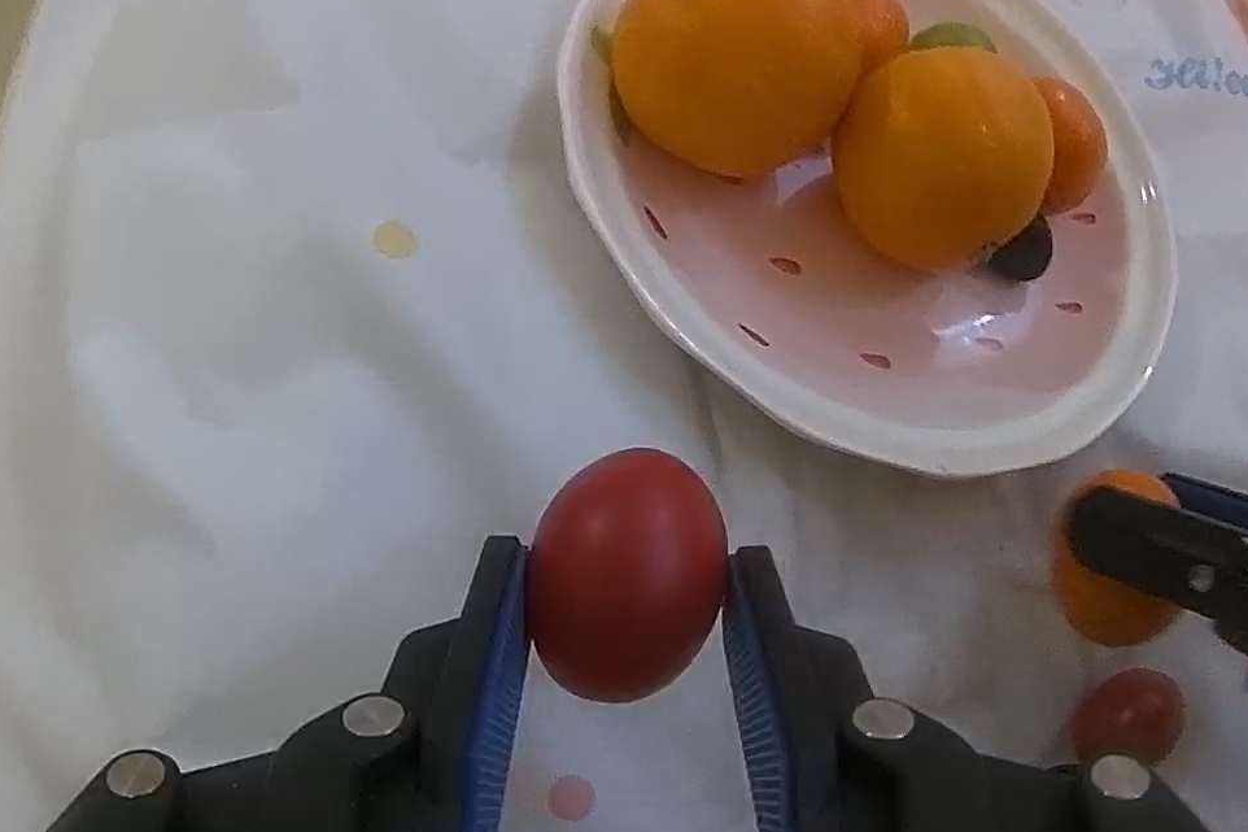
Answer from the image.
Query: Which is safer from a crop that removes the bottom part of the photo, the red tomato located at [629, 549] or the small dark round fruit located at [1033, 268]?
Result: the small dark round fruit
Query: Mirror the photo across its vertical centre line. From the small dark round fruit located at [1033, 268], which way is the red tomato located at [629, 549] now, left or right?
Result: right
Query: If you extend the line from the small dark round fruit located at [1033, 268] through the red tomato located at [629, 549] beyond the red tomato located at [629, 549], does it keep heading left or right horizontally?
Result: left
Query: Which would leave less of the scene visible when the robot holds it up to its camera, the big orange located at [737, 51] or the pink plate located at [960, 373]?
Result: the pink plate
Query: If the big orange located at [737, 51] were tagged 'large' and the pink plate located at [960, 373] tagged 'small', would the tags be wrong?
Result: yes
